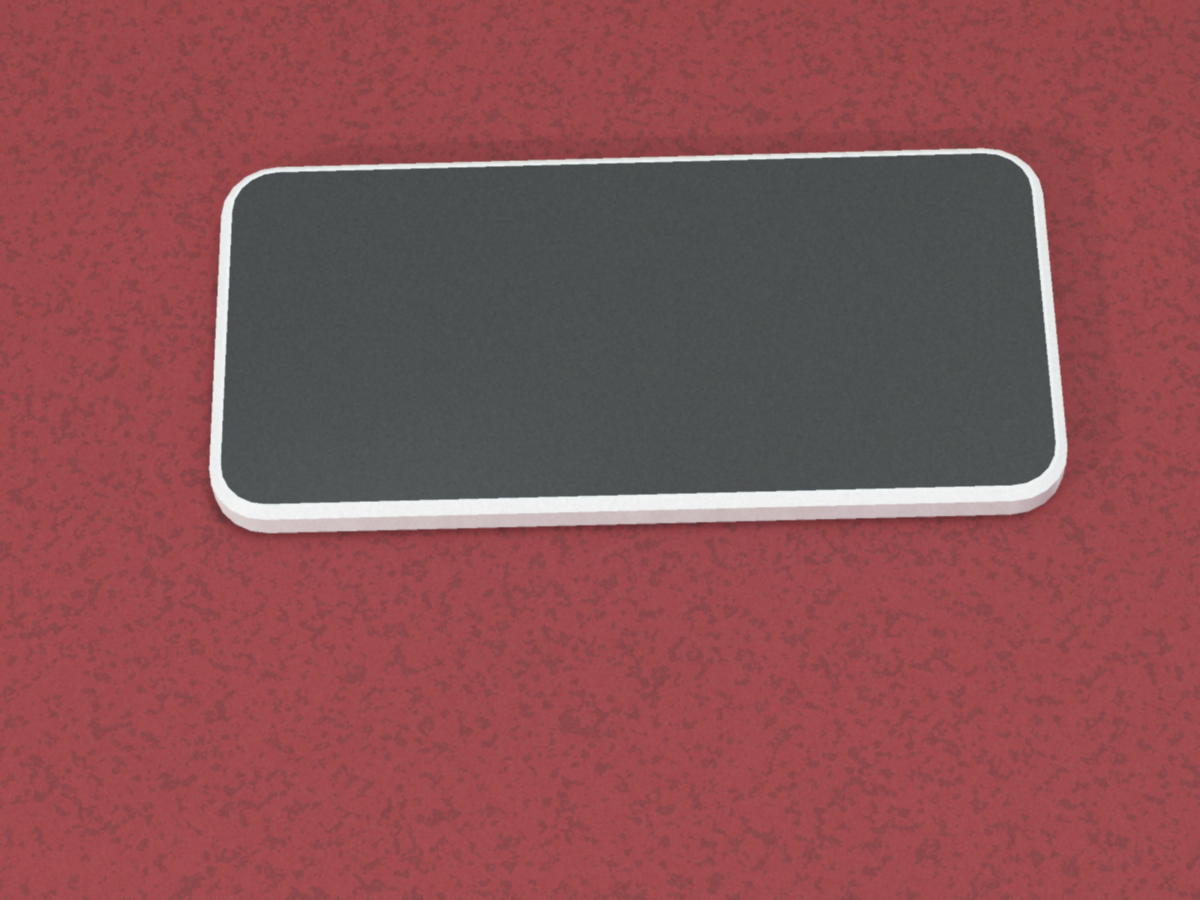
<question>How distant is the spot at pixel <405, 400> from the phone at <635, 342>, in mm? Answer in JSON.</question>
<answer>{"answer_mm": 40}</answer>
<question>The spot at pixel <492, 209> — depth, in mm? Answer in JSON.</question>
<answer>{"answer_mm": 540}</answer>
<question>At what distance from the camera does the phone at <635, 342> appear, in mm? Answer in JSON.</question>
<answer>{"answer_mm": 527}</answer>
<question>Please verify whether the lens is less than 1000 millimeters from the spot at pixel <405, 400>. Answer in JSON.</question>
<answer>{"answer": true}</answer>
<question>Tell me how far into the scene the spot at pixel <446, 153> sits, measured from the camera. I need it in mm. Answer in JSON.</question>
<answer>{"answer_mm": 556}</answer>
